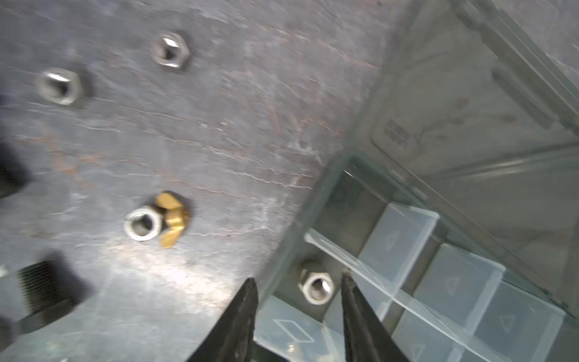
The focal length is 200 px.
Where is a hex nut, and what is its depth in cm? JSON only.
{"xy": [143, 220], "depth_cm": 16.5}
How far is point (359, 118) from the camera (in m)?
0.19
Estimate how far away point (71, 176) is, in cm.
15.7
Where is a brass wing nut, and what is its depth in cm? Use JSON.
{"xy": [175, 215], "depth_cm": 15.9}
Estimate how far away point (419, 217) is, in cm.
15.9
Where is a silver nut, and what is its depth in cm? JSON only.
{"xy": [59, 86], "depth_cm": 15.4}
